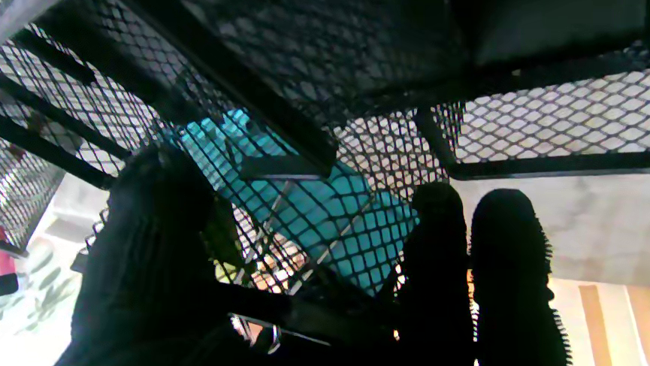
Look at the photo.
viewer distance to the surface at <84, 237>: 875 millimetres
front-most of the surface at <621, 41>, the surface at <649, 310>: The surface at <621, 41>
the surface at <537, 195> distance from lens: 201 millimetres
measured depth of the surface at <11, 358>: 735 millimetres
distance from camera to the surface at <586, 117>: 143 millimetres
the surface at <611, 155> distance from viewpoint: 99 millimetres
